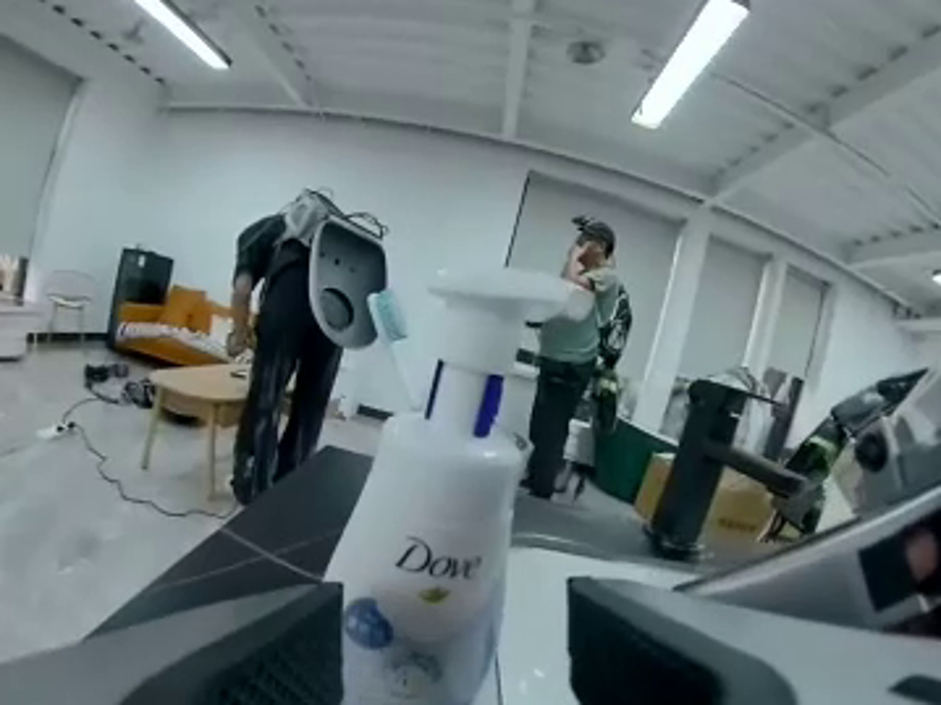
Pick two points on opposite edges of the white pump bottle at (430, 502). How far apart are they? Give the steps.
Physical size ≈ 4.4 cm
Edge pixels: (365, 487), (511, 522)
Size in pixels = √((511 - 365)² + (522 - 487)²) = 150 px
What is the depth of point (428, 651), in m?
0.108
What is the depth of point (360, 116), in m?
3.125
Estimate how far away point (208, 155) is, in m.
3.301
